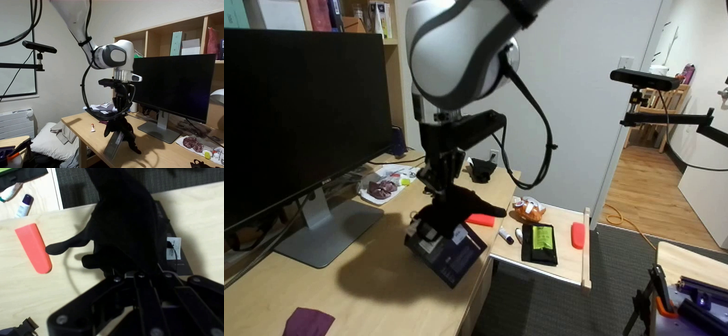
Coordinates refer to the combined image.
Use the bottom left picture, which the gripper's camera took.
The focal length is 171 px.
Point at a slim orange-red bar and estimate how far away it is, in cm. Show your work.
Location: (34, 248)
Edge pixels: (24, 226), (45, 273)
Apparent size = √((45 - 24)² + (273 - 226)²) = 51 px
True size ≈ 10.7 cm
Depth = focal length × true size / apparent size = 171 × 10.7 / 51 = 35.9 cm
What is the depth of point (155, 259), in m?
0.134
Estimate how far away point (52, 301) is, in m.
0.410
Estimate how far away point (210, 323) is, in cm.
7.4
